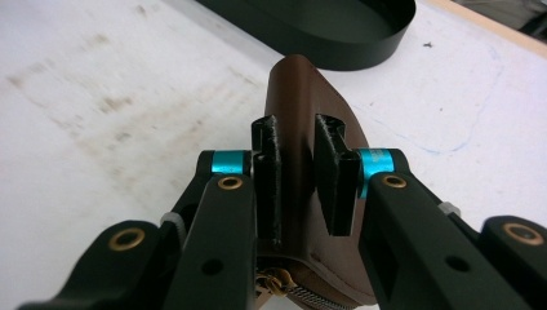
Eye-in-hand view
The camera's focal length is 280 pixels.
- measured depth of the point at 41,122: 18.6cm.
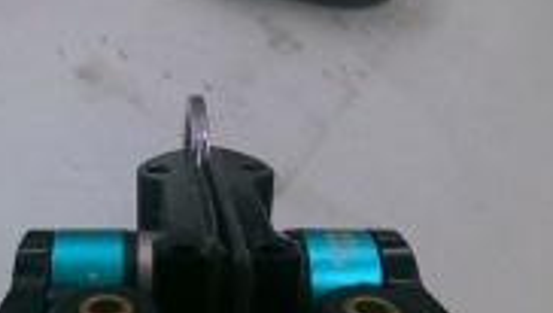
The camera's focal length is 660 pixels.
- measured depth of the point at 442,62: 27.5cm.
